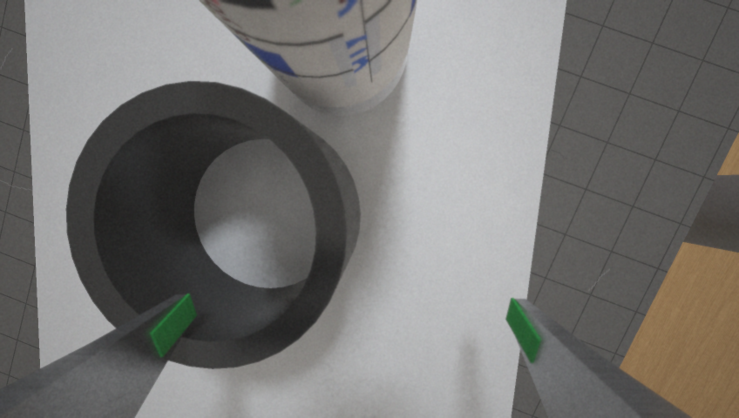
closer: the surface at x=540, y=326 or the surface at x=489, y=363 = the surface at x=540, y=326
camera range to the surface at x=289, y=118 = 3.3 in
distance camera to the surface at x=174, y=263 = 4.7 in
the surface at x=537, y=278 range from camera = 5.2 in
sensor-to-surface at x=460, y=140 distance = 5.0 in
